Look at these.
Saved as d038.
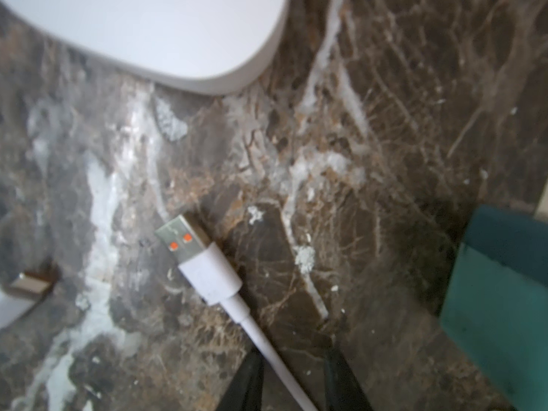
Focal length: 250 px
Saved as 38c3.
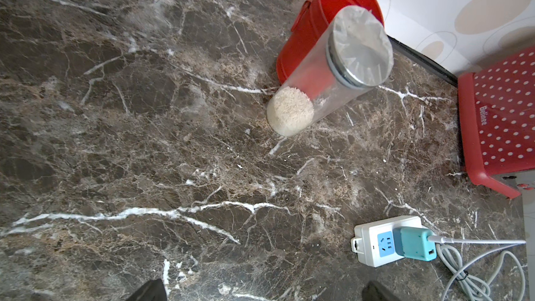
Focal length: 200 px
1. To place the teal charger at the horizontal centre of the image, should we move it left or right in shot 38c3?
Left
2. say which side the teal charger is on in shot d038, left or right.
Right
